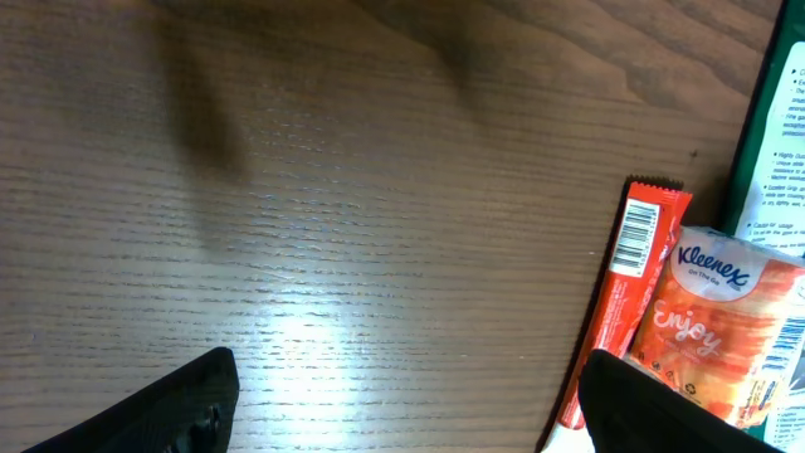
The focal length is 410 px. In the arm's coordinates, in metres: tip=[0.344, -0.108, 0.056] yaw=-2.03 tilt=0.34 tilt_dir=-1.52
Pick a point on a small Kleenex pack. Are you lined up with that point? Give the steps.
Small Kleenex pack: pixel (717, 313)
Where the gripper would land: (352, 266)
Error right in the image ~ 0.145 m
Error up in the image ~ -0.022 m
Image right, in the arm's axes = (cos(yaw), sin(yaw)) = (cos(-2.03), sin(-2.03)) = (-0.443, -0.896)
Image up, in the arm's axes = (-sin(yaw), cos(yaw)) = (0.896, -0.443)
Move = error right * image right + error up * image up = 0.145 * (-0.443, -0.896) + (-0.022) * (0.896, -0.443) = (-0.084, -0.120) m
New position = tip + move = (0.344, -0.108) + (-0.084, -0.120) = (0.260, -0.228) m
Length of the move = sqrt((-0.084)**2 + (-0.120)**2) = 0.146 m
Lined up (within 0.02 m)? 0.146 >= 0.02, so no
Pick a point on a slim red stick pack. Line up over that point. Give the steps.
Slim red stick pack: pixel (635, 272)
Where the gripper would land: (352, 266)
Error right in the image ~ 0.125 m
Error up in the image ~ -0.011 m
Image right, in the arm's axes = (cos(yaw), sin(yaw)) = (cos(-2.03), sin(-2.03)) = (-0.443, -0.896)
Image up, in the arm's axes = (-sin(yaw), cos(yaw)) = (0.896, -0.443)
Move = error right * image right + error up * image up = 0.125 * (-0.443, -0.896) + (-0.011) * (0.896, -0.443) = (-0.065, -0.107) m
New position = tip + move = (0.344, -0.108) + (-0.065, -0.107) = (0.279, -0.215) m
Length of the move = sqrt((-0.065)**2 + (-0.107)**2) = 0.125 m
Already lined up (within 0.02 m)? 0.125 >= 0.02, so no
